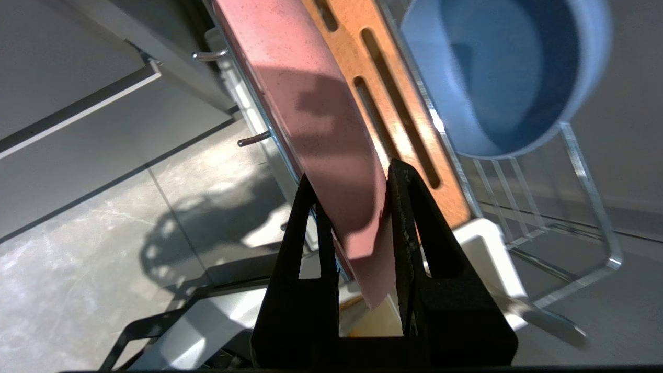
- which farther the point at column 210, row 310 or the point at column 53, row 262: The point at column 53, row 262
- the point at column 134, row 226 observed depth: 80 cm
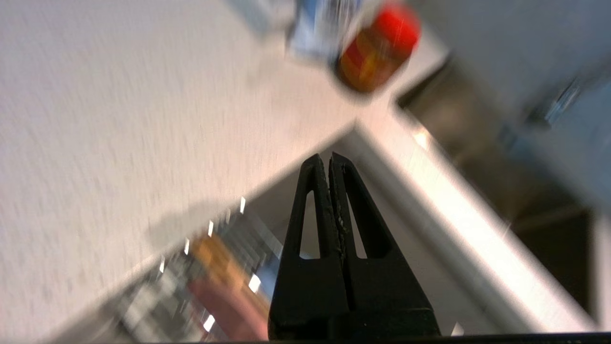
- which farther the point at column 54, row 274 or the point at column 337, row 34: The point at column 337, row 34
